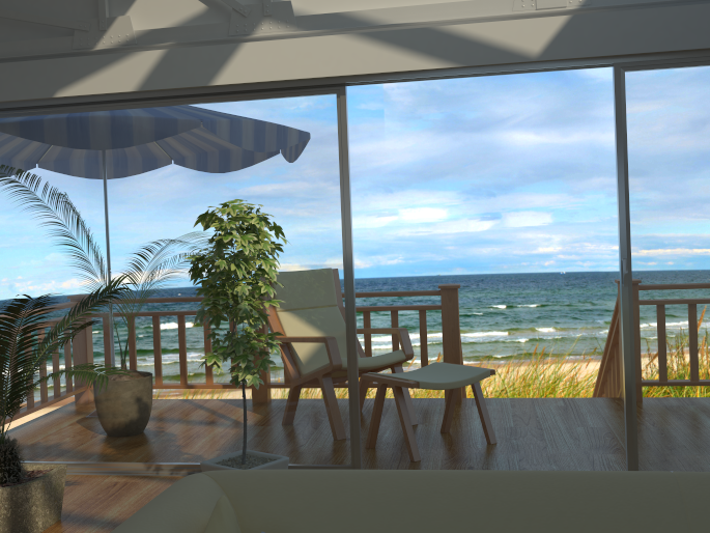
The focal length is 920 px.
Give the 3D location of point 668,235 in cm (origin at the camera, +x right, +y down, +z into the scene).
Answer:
(145, -14, 438)

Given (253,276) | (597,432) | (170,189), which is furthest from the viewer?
(597,432)

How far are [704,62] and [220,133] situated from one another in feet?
7.68

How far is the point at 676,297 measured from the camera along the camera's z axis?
4393 mm

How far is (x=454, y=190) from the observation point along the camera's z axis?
11033 millimetres

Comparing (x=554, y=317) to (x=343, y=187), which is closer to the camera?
(x=343, y=187)

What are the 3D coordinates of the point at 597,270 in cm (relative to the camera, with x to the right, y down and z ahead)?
(279, 4, 1084)

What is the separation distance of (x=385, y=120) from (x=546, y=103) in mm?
1886

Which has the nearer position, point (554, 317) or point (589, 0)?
point (589, 0)

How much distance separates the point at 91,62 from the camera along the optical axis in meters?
4.65

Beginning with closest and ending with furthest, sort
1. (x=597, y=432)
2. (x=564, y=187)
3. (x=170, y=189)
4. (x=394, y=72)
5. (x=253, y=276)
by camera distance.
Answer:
(x=253, y=276), (x=394, y=72), (x=170, y=189), (x=597, y=432), (x=564, y=187)

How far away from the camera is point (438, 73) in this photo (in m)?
4.46

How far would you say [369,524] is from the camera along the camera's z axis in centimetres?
215

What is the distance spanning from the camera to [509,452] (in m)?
5.08

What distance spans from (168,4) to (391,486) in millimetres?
3273

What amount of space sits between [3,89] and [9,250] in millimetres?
864

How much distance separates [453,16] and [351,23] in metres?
0.49

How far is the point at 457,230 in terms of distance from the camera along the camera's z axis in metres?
11.1

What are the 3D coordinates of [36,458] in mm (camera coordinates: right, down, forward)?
(-1733, 1048, 4928)

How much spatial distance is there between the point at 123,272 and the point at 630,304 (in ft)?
8.36

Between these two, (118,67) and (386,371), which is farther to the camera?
(386,371)

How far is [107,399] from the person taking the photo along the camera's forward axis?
4858mm

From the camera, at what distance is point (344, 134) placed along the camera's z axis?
15.1 feet
